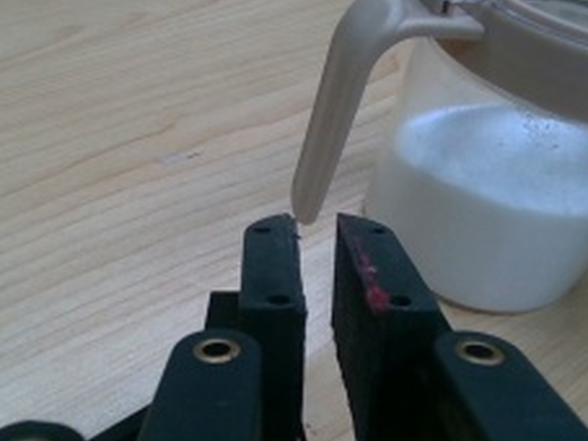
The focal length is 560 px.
Input: What depth would a depth sensor at the camera report for the spot at pixel (9, 35)? Report lengths in cm. Leave out the unit.
Output: 26.5
Input: Which sits closer to the camera, the beige handle or the spot at pixel (527, 273), in this frame? It may not be in the frame, in which case answer 'None'.
Output: beige handle
